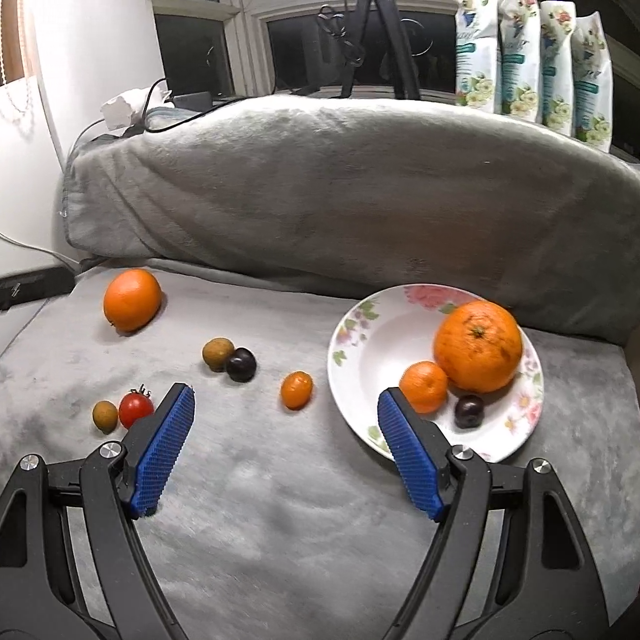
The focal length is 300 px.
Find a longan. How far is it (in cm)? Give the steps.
Pixel: (215, 352)
Edges: (209, 368), (224, 337)
Size in pixels = sqrt((224 - 209)**2 + (368 - 337)**2) = 34 px
Real size ~ 3.1 cm
Distance = focal length * real size / size in pixels = 300 * 3.1 / 34 = 27.4 cm
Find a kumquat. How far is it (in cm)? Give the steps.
Pixel: (295, 390)
Edges: (293, 410), (298, 371)
Size in pixels = sqrt((298 - 293)**2 + (410 - 371)**2) = 39 px
Real size ~ 3.1 cm
Distance = focal length * real size / size in pixels = 300 * 3.1 / 39 = 23.8 cm
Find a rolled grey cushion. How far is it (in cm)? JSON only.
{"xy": [330, 196], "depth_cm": 24.1}
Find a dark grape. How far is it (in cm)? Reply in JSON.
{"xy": [468, 411], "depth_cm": 17.6}
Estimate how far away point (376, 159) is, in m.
0.209
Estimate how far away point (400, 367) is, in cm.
23.6
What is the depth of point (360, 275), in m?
0.285
